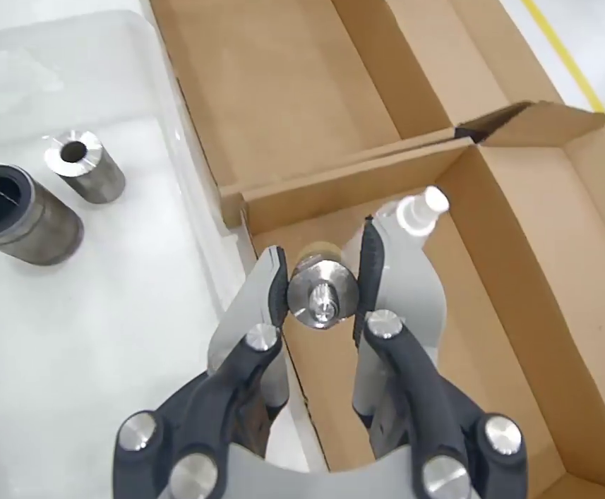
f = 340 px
Q1. Which is closer to where the photo was taken from, the spot at x=212, y=493 or the white bottle located at x=412, y=214?
A1. spot at x=212, y=493

Q2. Tell me the distance between the dark sleeve located at x=18, y=225 and the small silver bushing located at x=87, y=167. Give it in cm.
A2. 6.0

Q3. what depth is the small silver bushing located at x=87, y=167 at
Give it in cm.
A3. 25.3

Q4. Is the dark sleeve located at x=18, y=225 in excess of 11 cm from the lens? (yes/no)
A4. Yes.

Q5. Distance from camera: which is greater, the spot at x=517, y=21 or the spot at x=236, y=32?
A5. spot at x=517, y=21

Q6. Can you measure the spot at x=374, y=118 to the white bottle located at x=412, y=214? Give it in cm.
A6. 20.3

Q7. How far is the spot at x=517, y=21 away from the spot at x=212, y=493? Give it in cm.
A7. 195.8

Q8. Looking at this photo, what's the depth of the spot at x=436, y=17? Give it in cm.
A8. 38.7

